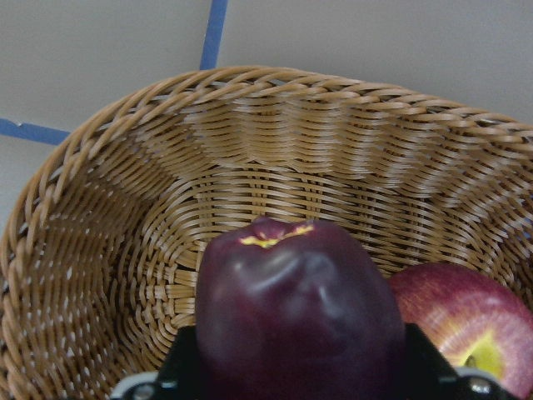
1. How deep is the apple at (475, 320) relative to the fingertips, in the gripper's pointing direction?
1.8 centimetres
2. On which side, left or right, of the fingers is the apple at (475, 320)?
Right
